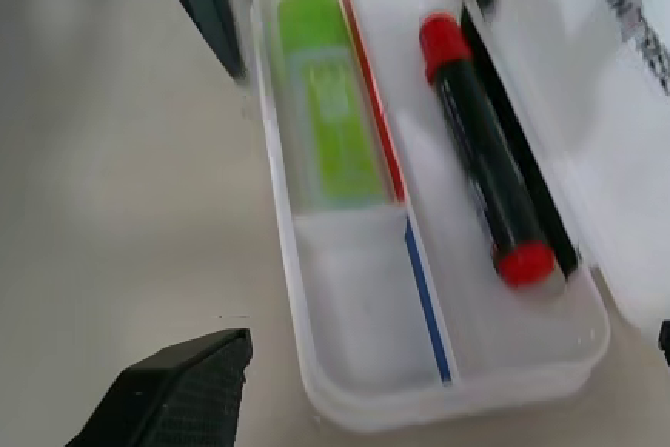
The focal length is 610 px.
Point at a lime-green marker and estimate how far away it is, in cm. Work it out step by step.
Pixel: (342, 154)
Edges: (294, 106), (361, 92)
Size in the image = sqrt((361 - 294)^2 + (106 - 92)^2) = 68 px
Physical size ≈ 2.3 cm
Distance = focal length * physical size / size in the image = 610 * 2.3 / 68 = 20.6 cm
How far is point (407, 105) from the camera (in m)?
0.24
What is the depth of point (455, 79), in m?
0.22
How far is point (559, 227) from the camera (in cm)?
19.0
